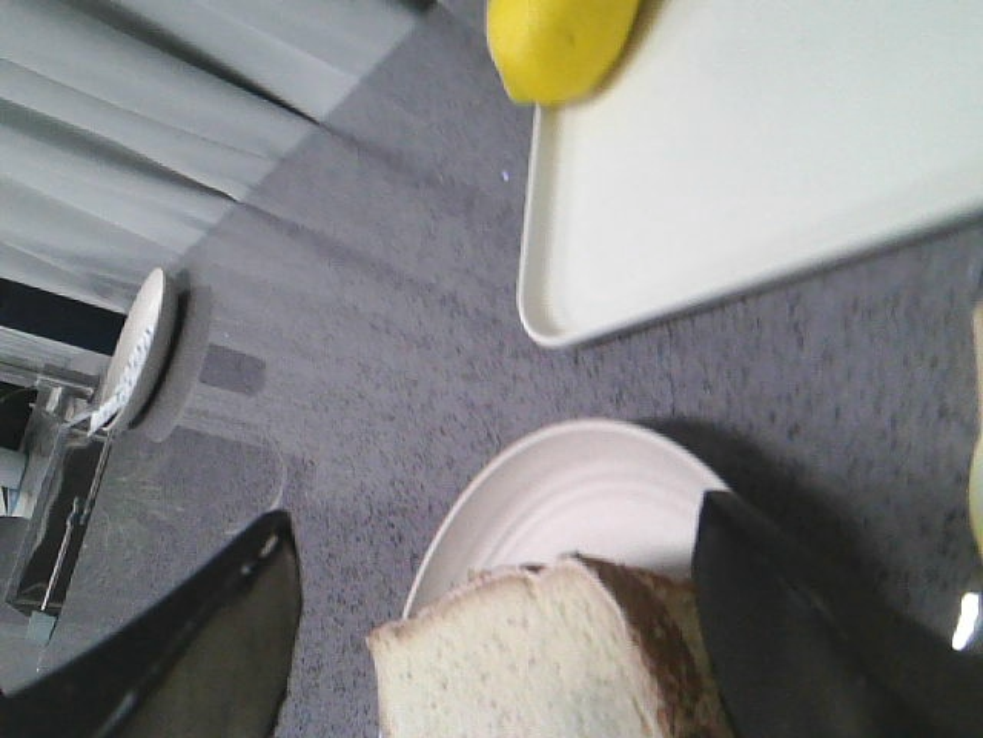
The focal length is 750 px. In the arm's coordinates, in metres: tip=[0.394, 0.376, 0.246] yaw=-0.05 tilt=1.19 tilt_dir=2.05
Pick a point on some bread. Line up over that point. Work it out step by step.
Bread: pixel (578, 646)
Where the gripper would land: (926, 655)
Offset right in the picture ≈ -0.059 m
Offset up in the picture ≈ 0.005 m
Picture right, in the arm's axes = (cos(yaw), sin(yaw)) = (cos(-0.05), sin(-0.05)) = (0.999, -0.050)
Picture up, in the arm's axes = (-sin(yaw), cos(yaw)) = (0.050, 0.999)
Move = offset right · picture right + offset up · picture up = -0.059 · (0.999, -0.050) + 0.005 · (0.050, 0.999) = (-0.059, 0.008) m
Goal = tip + move = (0.394, 0.376) + (-0.059, 0.008) = (0.335, 0.384) m
Distance to move = √((-0.059)² + 0.008²) = 0.060 m
Lined up already (within 0.02 m)? 0.060 ≥ 0.02, so no
